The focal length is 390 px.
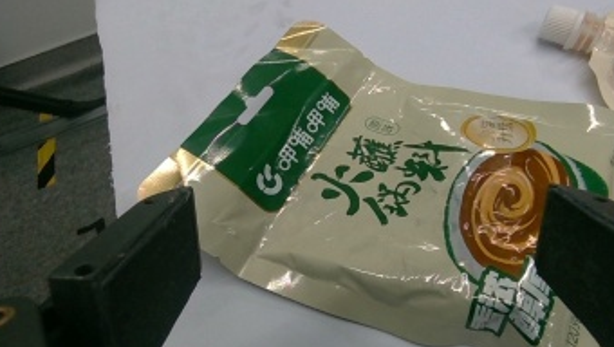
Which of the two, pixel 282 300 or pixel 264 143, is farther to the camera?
pixel 264 143

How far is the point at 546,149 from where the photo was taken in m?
0.150

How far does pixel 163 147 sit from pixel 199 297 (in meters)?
0.090

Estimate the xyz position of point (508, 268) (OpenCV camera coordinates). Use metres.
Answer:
(0.068, 0.032, 0.128)

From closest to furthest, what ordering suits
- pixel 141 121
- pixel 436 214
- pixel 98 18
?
pixel 436 214
pixel 141 121
pixel 98 18

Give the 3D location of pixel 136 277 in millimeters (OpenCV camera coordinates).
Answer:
(-30, 18, 70)

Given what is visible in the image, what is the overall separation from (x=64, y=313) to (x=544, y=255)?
0.320 ft

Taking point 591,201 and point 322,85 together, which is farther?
point 322,85

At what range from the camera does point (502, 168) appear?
14.6 centimetres

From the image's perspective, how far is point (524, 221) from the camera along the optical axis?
134mm

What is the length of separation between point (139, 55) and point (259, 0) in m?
0.090

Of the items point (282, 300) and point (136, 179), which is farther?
point (136, 179)

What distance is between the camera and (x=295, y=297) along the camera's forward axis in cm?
14.9

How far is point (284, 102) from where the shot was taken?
187 millimetres

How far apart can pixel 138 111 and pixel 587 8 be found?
269 mm

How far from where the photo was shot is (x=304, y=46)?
0.202 m

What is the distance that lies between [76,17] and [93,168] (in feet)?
1.775

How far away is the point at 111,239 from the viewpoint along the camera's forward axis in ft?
0.238

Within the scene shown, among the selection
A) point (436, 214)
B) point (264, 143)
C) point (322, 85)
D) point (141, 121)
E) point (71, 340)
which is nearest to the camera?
point (71, 340)

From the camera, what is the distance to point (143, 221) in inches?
3.13

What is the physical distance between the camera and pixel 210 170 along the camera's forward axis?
164mm

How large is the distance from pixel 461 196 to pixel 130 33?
0.255 metres

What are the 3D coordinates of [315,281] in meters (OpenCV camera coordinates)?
(0.003, 0.041, 0.150)
